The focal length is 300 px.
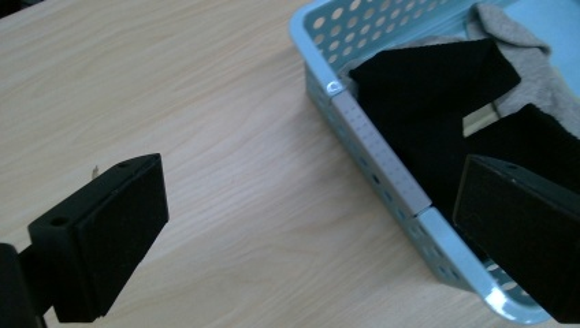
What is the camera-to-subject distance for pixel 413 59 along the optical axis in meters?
0.224

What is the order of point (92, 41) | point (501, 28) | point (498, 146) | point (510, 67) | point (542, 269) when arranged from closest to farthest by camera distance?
point (542, 269)
point (498, 146)
point (510, 67)
point (501, 28)
point (92, 41)

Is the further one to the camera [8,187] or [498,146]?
[8,187]

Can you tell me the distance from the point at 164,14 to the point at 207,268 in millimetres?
255

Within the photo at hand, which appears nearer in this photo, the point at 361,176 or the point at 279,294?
the point at 279,294

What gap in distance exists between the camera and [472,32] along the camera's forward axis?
273 mm

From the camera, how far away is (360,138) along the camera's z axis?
16.3 centimetres

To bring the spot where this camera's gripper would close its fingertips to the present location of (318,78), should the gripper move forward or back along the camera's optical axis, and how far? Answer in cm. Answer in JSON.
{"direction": "forward", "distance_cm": 6.4}

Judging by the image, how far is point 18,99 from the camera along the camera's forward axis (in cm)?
27.9

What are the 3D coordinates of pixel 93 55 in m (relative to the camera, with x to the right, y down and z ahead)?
(-0.194, -0.108, 0.291)

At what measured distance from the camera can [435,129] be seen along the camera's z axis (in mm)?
215

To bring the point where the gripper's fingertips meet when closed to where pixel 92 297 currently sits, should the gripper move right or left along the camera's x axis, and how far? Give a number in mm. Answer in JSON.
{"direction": "left", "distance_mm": 50}

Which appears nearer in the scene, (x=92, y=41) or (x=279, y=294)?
(x=279, y=294)

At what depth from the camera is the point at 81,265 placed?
0.188 feet

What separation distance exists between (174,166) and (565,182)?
0.281 m

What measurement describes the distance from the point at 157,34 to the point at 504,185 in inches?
12.56

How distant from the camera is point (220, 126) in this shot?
0.261 meters

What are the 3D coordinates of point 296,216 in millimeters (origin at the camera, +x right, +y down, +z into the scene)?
(5, 41, 234)

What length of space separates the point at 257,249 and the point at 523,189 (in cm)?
18.7

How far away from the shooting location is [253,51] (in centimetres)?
28.4

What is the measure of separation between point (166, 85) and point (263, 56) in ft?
0.311

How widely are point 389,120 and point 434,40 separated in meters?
0.118

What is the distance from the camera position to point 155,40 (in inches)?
11.56

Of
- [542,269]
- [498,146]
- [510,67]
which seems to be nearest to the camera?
[542,269]

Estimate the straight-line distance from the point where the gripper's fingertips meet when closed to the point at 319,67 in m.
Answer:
0.089

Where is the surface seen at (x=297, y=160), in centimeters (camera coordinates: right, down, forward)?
(0.6, -0.3, 24.8)

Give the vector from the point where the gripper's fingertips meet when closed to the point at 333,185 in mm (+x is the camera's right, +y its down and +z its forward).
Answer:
(25, 15, 129)
